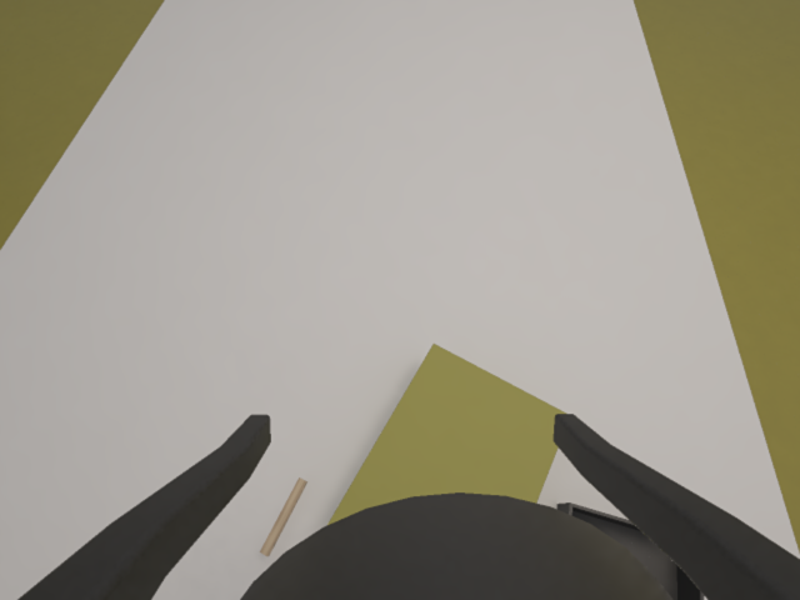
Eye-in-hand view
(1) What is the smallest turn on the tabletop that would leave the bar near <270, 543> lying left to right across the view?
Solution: 65 deg.
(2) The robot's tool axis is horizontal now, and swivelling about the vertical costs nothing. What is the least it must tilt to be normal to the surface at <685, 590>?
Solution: 0 deg.
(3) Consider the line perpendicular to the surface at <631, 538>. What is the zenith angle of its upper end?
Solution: 0 deg.
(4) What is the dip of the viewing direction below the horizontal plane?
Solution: 62 deg.
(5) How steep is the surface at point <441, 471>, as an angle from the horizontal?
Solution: 0 deg.
